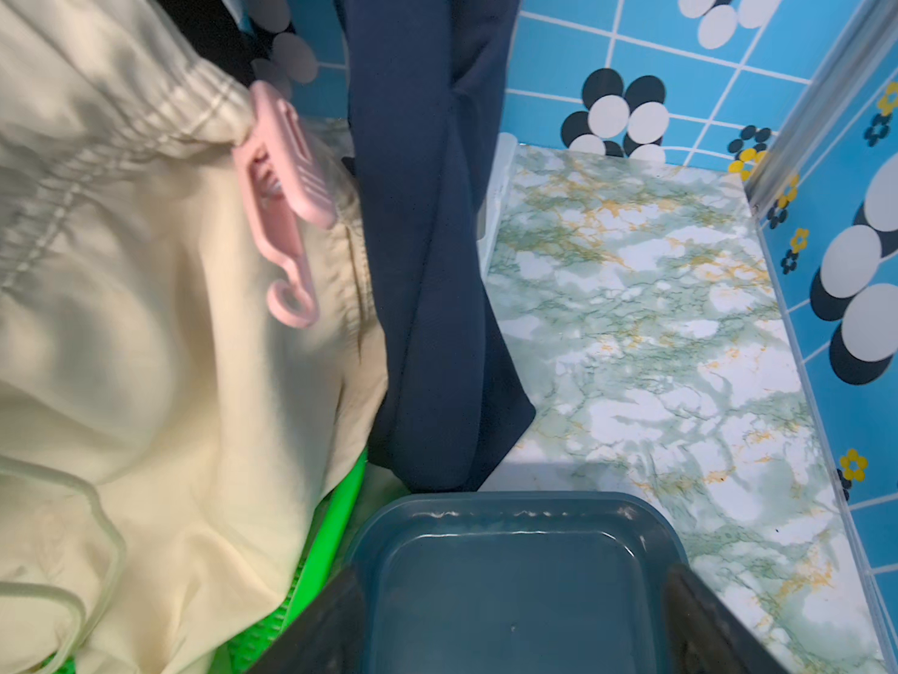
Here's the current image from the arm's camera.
> Where should a text box go to avoid covering the pink clothespin, right or left?
right
> With sorted(objs, key=lambda o: -o.x), would the pink clothespin appear after or before a detection at the image's centre column?
after
